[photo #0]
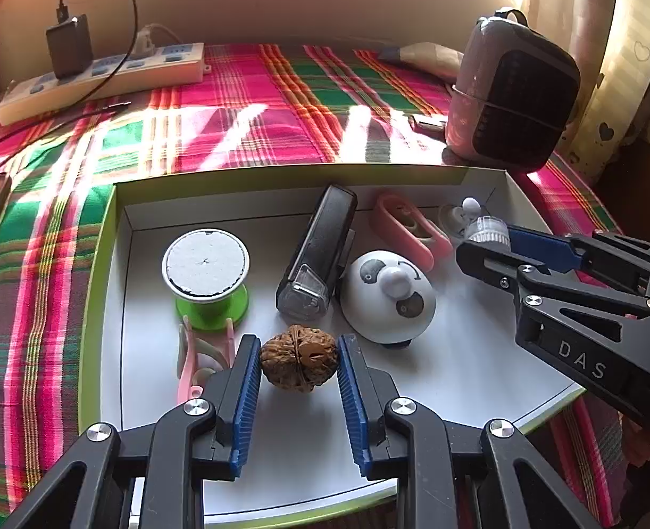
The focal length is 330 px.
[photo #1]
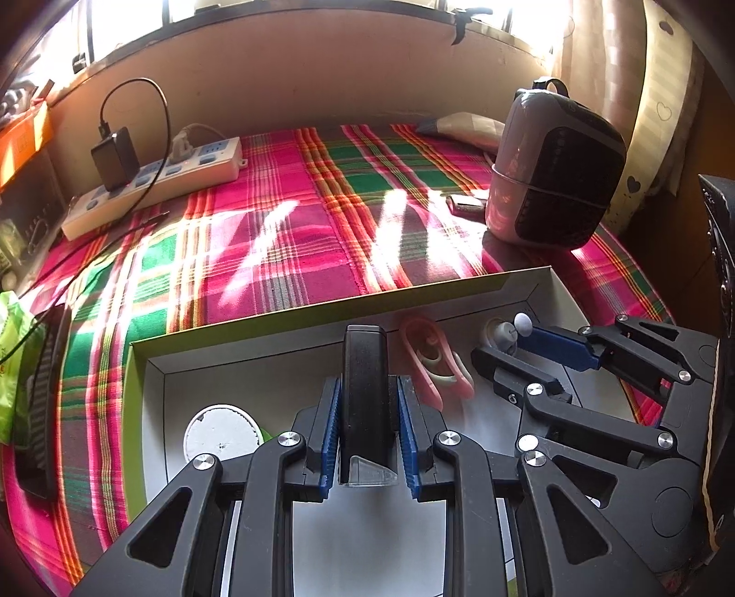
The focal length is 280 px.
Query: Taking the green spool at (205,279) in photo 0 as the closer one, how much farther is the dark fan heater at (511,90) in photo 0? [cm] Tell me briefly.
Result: Estimated 8.2 cm.
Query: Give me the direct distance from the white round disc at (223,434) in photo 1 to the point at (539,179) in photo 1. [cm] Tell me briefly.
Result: Just about 22.4 cm.
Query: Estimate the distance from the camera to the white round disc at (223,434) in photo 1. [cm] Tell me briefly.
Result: Its depth is about 8.7 cm.
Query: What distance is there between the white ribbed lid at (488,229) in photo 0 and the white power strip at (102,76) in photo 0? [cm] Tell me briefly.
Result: About 35.3 cm.
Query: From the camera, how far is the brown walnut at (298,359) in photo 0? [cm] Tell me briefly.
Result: About 10.2 cm from the camera.
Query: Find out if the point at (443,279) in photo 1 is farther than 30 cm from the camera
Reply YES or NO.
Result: NO.
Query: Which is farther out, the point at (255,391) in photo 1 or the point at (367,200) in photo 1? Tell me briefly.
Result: It would be the point at (367,200) in photo 1.
